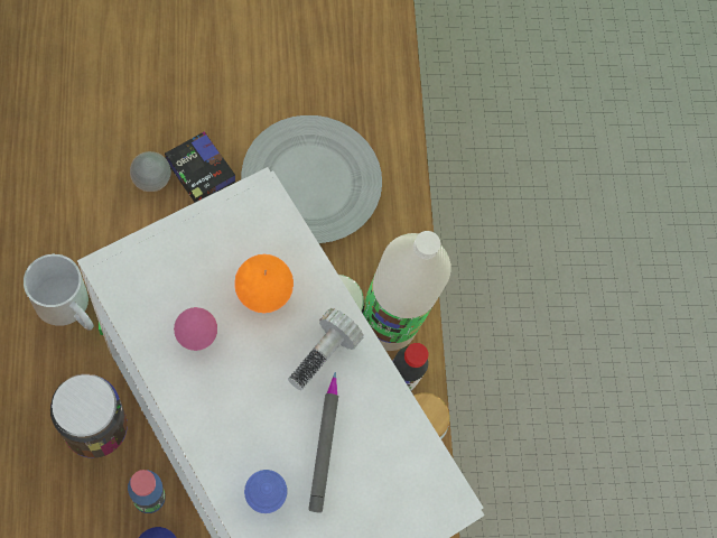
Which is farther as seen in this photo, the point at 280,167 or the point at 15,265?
the point at 280,167

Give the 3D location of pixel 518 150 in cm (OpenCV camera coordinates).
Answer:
(35.7, -26.4, 234.7)

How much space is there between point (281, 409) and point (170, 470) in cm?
38.3

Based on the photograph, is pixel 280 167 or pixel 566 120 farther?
pixel 566 120

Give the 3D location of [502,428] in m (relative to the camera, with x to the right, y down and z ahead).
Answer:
(0.291, 0.322, 2.120)

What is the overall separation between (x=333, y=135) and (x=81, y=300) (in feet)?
1.500

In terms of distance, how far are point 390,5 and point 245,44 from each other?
0.250m

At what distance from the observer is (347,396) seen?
110.8cm

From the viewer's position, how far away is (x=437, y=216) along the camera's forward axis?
2265 mm

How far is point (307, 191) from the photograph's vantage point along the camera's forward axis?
1.576m

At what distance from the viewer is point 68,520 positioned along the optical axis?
1373mm

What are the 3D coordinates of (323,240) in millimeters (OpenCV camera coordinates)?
(-52, -42, 1538)

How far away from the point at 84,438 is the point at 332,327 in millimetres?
397

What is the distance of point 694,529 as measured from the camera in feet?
6.881

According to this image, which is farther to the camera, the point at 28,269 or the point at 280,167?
the point at 280,167

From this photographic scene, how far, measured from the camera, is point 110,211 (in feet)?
5.019

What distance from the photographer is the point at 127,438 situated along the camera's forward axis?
1.419 meters

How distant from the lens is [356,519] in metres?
1.065

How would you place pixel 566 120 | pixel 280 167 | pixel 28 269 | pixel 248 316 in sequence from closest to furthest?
pixel 248 316
pixel 28 269
pixel 280 167
pixel 566 120

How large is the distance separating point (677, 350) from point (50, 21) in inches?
55.70

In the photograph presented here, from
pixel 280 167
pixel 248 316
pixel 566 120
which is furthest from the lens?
pixel 566 120

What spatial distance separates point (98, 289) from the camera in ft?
3.654

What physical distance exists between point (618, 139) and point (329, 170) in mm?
1029
